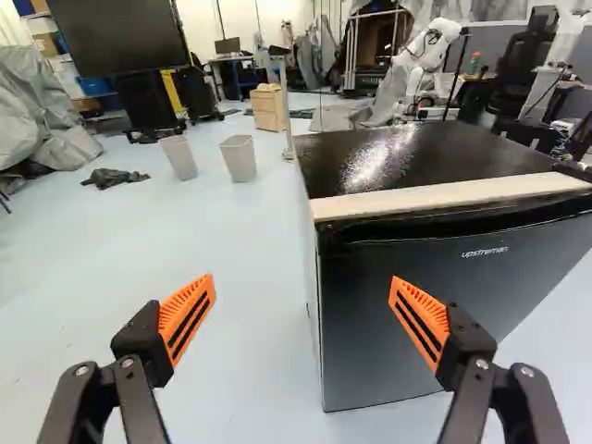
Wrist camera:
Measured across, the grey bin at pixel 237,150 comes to 27 centimetres.
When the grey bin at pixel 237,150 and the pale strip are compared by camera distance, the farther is the grey bin.
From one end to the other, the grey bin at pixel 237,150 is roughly 44 centimetres.
